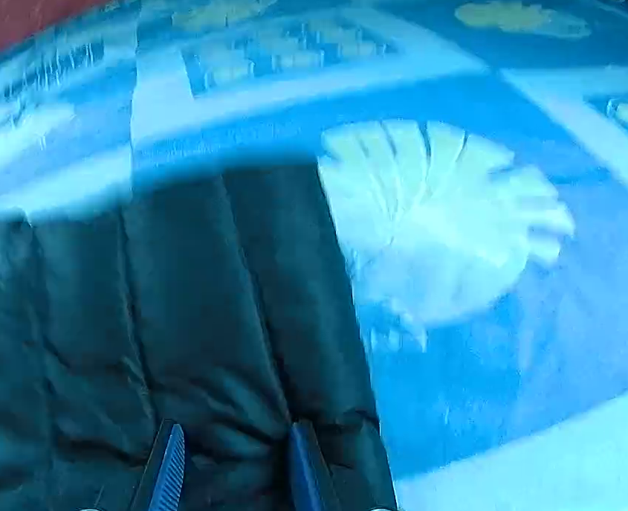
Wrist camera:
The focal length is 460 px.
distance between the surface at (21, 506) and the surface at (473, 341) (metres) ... 0.15
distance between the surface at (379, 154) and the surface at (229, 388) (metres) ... 0.15
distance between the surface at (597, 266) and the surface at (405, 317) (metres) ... 0.09
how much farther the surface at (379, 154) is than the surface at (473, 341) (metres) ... 0.08
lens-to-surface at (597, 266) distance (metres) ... 0.16
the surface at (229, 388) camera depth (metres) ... 0.12
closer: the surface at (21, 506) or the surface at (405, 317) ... surface at (21, 506)
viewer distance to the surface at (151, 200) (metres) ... 0.17
